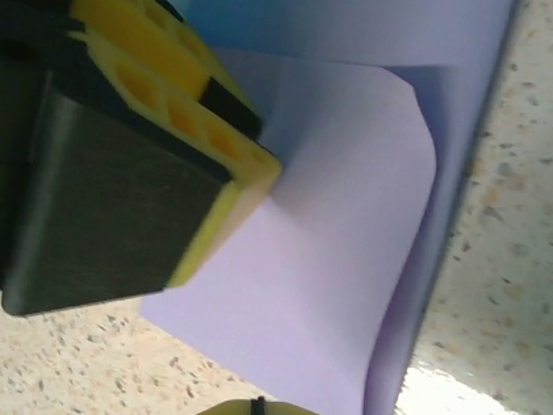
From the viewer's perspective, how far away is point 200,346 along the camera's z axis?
16.7 centimetres

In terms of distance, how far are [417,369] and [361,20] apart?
0.287ft

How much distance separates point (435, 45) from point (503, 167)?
0.032 metres

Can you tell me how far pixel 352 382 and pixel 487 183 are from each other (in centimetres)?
6.2

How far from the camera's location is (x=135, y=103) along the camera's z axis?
92mm

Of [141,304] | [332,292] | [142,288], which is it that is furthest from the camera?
[141,304]

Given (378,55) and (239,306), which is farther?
(239,306)

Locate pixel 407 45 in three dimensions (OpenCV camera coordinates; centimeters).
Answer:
(3.1, -3.8, 12.5)

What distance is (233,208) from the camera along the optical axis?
10.9 centimetres

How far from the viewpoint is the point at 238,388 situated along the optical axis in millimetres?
158

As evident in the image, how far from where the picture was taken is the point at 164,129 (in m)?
0.094

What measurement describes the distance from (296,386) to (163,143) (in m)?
0.088

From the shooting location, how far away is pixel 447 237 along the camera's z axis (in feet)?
0.397

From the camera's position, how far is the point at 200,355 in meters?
0.168

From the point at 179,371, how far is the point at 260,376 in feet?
0.118

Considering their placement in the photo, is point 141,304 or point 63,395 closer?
point 141,304

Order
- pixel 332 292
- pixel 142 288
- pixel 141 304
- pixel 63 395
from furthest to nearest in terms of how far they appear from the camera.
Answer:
pixel 63 395 → pixel 141 304 → pixel 332 292 → pixel 142 288

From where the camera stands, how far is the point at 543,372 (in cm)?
11.0

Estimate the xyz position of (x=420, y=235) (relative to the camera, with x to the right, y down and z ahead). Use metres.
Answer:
(0.034, 0.007, 0.124)

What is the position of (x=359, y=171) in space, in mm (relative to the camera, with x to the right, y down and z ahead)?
(21, -9, 133)

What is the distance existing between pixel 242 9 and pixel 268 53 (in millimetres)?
17

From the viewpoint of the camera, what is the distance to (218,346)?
0.163 metres
